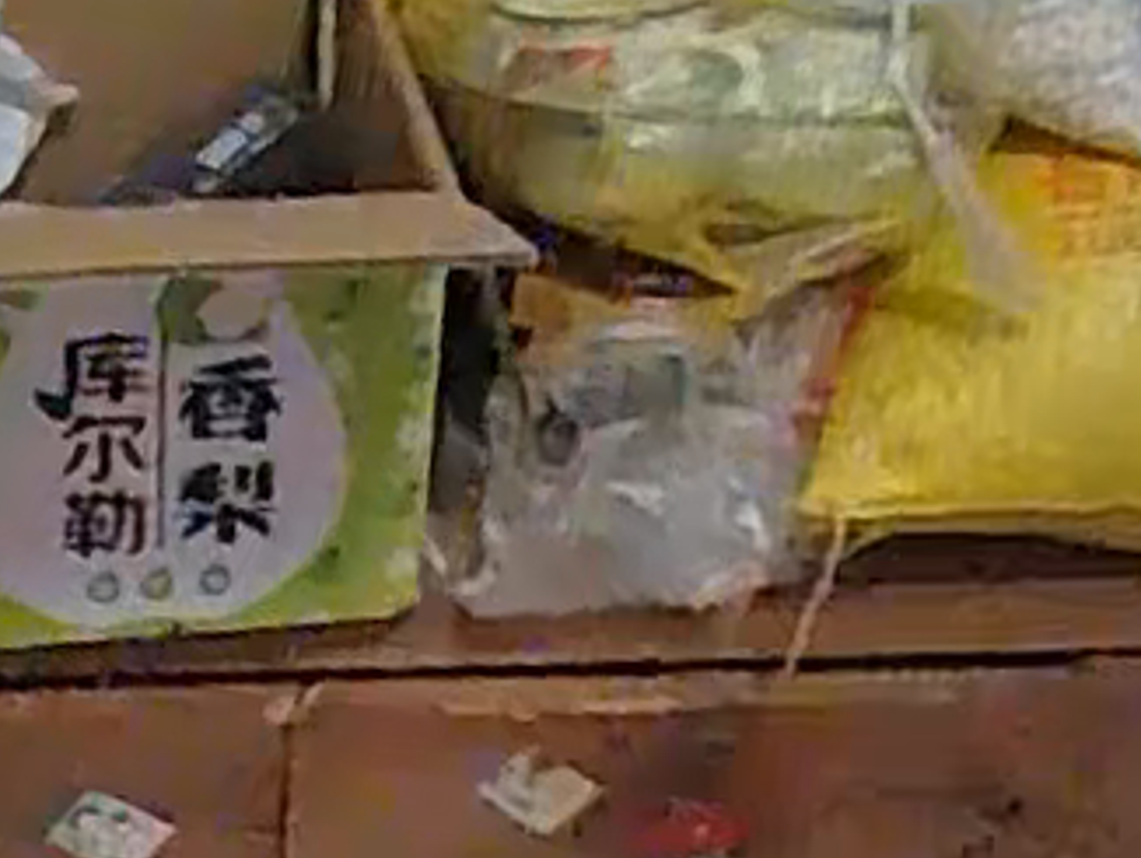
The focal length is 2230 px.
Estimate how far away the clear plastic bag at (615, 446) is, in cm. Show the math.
Edge pixels: (439, 446), (810, 446)
Actual span: about 14.5 cm
Span in the image = 810 - 439 = 371 px
Distance from the camera = focal length * actual span / span in the image = 2230 * 14.5 / 371 = 87.2 cm
